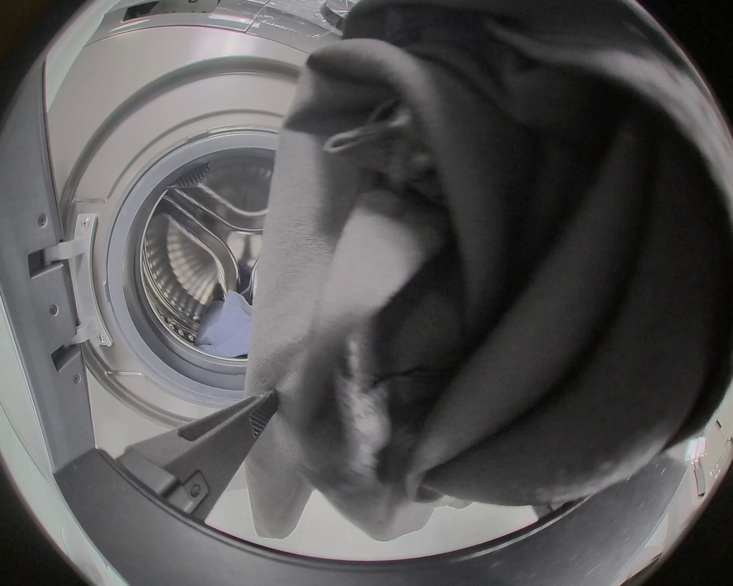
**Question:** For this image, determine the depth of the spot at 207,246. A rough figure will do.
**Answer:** 351 millimeters.

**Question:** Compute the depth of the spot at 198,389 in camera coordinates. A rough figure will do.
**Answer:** 178 millimeters.

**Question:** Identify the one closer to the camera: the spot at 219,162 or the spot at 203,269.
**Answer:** The spot at 219,162.

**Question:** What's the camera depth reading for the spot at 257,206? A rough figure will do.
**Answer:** 382 millimeters.

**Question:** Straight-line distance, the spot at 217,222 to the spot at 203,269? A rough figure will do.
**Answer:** 111 millimeters.

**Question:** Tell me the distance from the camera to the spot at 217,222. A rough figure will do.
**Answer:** 344 millimeters.

